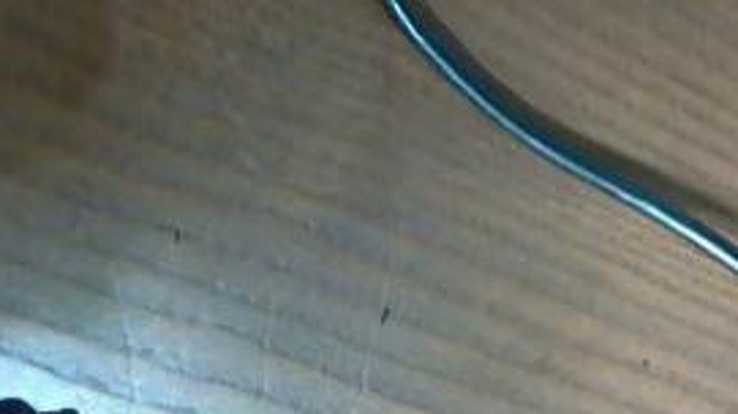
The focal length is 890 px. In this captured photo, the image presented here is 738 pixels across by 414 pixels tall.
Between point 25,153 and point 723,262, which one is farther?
point 723,262

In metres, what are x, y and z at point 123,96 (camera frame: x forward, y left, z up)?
(0.138, 0.037, 0.017)

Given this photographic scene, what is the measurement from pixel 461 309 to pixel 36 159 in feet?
0.248

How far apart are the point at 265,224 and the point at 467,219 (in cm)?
3.6

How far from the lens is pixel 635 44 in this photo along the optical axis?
0.157 metres

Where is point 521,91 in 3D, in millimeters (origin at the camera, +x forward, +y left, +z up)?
(154, -27, 21)

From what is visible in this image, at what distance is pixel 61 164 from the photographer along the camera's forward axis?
13.9cm

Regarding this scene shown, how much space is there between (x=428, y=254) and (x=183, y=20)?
58 millimetres

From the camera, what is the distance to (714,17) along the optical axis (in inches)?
6.29

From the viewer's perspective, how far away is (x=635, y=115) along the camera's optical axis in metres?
0.162

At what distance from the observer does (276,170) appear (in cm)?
14.8

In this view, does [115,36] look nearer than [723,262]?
Yes

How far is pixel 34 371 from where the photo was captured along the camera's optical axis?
147mm

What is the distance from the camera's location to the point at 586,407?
177 millimetres

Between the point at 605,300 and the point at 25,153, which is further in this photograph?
the point at 605,300

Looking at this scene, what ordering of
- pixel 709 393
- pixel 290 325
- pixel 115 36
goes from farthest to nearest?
pixel 709 393 > pixel 290 325 > pixel 115 36

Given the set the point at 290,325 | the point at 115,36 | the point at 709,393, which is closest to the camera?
the point at 115,36

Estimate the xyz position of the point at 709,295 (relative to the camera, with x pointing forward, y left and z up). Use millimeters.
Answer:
(178, -71, -18)

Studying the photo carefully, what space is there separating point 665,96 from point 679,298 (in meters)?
0.042

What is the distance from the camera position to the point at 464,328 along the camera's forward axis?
0.541 feet

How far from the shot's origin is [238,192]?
0.482 feet

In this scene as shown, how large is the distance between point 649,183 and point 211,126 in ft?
0.271
